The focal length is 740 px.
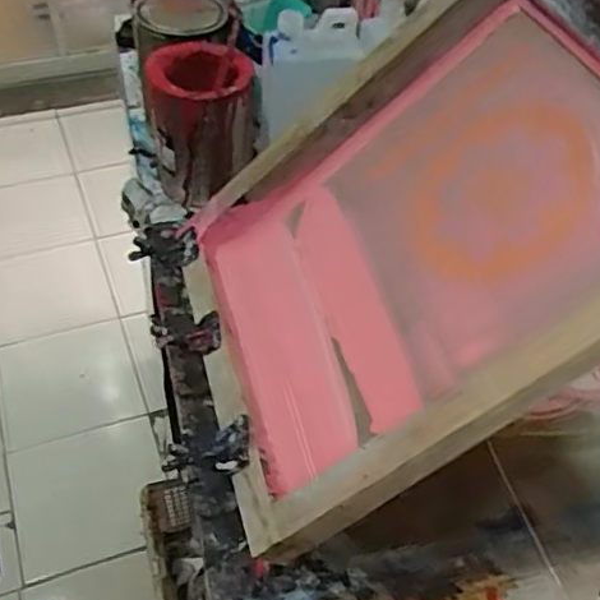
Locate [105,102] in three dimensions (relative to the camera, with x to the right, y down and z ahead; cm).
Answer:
(-62.0, -62.8, 240.9)

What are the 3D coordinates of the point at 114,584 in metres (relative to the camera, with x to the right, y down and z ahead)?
(-0.356, 0.544, 1.407)

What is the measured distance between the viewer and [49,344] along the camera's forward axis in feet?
5.871

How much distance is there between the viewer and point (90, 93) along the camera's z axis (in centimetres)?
246.0

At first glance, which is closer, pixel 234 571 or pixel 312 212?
pixel 234 571

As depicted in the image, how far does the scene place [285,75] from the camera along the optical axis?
2.607 ft

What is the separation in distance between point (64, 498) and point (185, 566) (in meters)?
0.325

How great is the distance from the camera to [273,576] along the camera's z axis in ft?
1.860

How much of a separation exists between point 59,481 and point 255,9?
1.054 metres

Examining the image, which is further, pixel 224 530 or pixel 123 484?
pixel 123 484

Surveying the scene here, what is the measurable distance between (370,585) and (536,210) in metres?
0.314

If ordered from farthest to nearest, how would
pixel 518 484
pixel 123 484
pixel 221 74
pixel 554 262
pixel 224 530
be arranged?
pixel 123 484
pixel 221 74
pixel 518 484
pixel 224 530
pixel 554 262

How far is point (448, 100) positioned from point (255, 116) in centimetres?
26.6

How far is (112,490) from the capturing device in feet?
4.945

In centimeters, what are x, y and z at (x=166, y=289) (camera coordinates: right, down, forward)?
(-13.7, -1.1, 76.7)

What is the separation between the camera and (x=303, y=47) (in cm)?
76.1

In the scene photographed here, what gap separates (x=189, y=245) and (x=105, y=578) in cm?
93.5

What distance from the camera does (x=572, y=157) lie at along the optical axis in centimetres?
54.9

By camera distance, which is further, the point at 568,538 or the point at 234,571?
the point at 568,538

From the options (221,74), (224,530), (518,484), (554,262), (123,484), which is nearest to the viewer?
(554,262)

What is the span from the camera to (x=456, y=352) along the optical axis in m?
0.520

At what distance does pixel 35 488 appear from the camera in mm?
1529

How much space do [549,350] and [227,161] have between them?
492 mm
